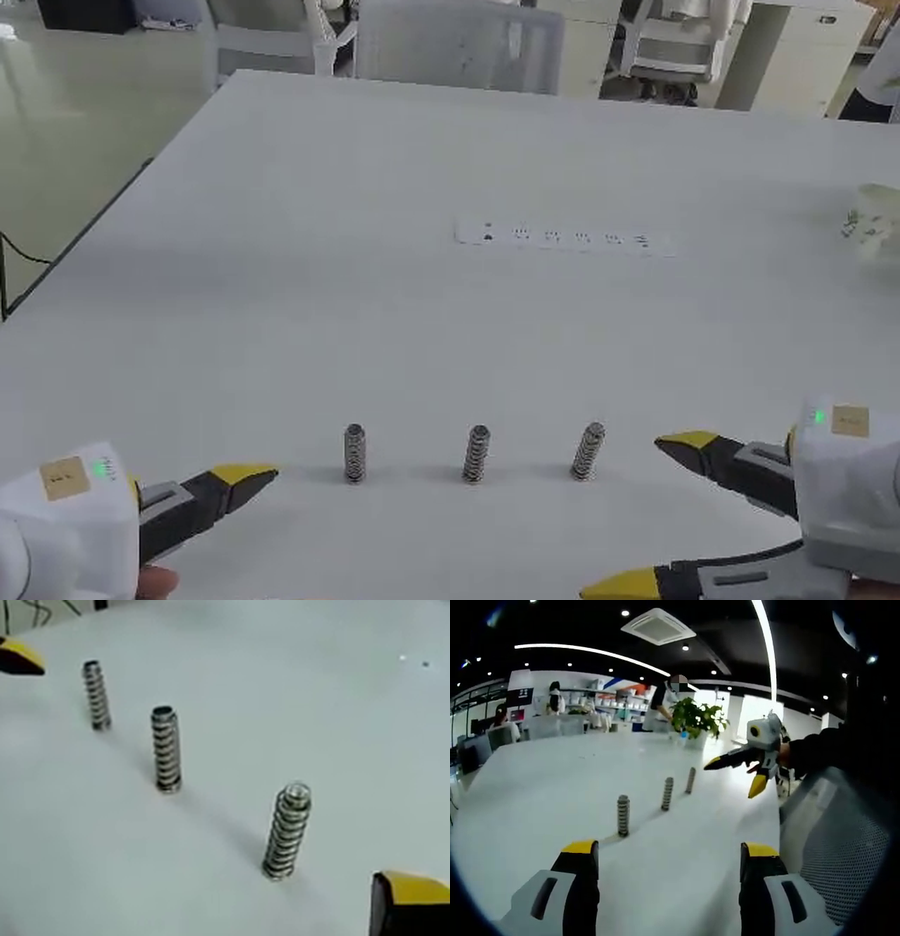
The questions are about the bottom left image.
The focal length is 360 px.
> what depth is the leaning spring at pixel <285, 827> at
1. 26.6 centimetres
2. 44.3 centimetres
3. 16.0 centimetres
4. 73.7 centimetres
3. 16.0 centimetres
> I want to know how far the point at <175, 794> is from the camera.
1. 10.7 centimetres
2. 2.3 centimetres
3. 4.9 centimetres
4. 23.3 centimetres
4. 23.3 centimetres
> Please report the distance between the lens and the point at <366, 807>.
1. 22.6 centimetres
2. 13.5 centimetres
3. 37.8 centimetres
1. 22.6 centimetres
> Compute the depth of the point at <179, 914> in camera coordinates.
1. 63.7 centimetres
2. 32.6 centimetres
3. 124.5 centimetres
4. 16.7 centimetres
4. 16.7 centimetres
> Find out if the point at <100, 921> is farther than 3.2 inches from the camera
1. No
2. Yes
2. Yes
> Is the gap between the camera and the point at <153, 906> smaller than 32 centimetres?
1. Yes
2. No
1. Yes
